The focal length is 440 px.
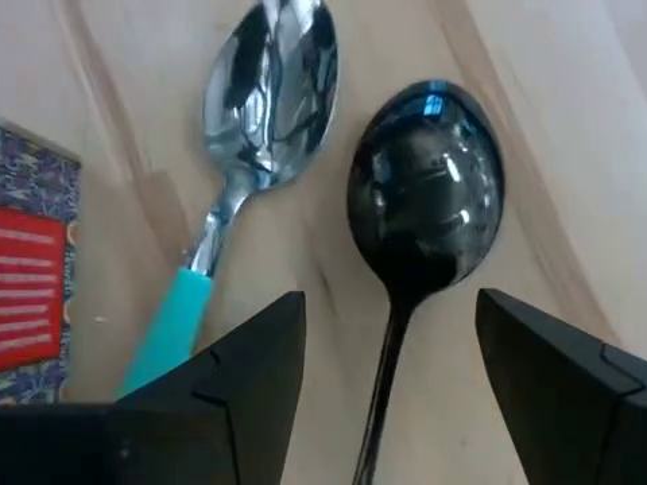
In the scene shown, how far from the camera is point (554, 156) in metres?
0.134

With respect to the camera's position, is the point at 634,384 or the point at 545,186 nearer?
the point at 634,384

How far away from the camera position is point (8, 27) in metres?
0.146

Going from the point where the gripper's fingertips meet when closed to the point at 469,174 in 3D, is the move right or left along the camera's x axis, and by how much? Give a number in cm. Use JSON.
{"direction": "right", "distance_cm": 1.9}

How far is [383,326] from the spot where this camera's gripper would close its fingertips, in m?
0.024

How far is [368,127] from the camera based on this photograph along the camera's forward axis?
0.126 meters

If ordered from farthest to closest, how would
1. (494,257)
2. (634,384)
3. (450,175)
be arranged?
(494,257), (450,175), (634,384)

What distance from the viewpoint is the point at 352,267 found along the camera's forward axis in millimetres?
133

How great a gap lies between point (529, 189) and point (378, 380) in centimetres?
7.5

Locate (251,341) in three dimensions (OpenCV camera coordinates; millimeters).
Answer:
(-13, 17, 79)

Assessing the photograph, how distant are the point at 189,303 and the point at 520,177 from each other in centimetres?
10.6

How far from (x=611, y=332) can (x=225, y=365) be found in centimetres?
11.8

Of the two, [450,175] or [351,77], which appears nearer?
[450,175]

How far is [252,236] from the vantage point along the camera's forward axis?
136mm

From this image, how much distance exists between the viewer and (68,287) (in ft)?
0.416

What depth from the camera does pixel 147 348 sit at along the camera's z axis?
12.2 cm

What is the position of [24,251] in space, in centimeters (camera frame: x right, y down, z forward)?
(-7.1, 0.2, 11.0)

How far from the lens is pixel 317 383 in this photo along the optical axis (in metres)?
0.130

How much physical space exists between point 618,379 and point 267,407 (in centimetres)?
5.5

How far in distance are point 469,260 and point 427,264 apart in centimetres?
1.2

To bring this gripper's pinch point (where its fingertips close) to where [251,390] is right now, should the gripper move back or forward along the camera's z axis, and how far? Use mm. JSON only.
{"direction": "back", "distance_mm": 41}

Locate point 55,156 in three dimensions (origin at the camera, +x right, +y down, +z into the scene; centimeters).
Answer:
(-7.0, -2.2, 12.0)

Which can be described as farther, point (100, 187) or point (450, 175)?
point (100, 187)

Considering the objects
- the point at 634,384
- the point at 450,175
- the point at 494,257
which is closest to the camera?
the point at 634,384

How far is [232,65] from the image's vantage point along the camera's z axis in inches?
4.96

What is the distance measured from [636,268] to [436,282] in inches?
2.77

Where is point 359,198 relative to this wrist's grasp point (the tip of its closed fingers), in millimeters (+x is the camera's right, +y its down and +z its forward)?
(-10, -30, 10)
